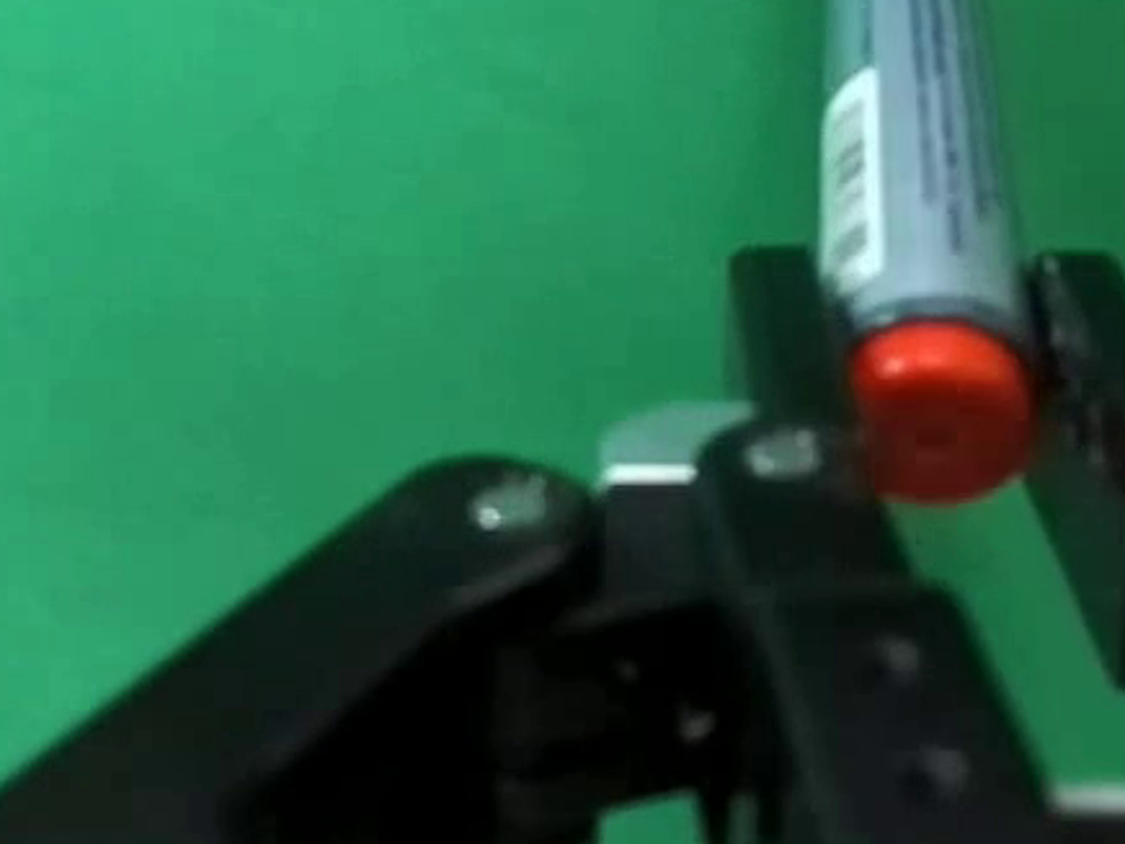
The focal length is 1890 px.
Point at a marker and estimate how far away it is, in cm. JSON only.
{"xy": [912, 181], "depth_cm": 17.2}
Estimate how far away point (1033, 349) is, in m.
0.160
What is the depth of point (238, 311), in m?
0.230
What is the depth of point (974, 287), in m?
0.160
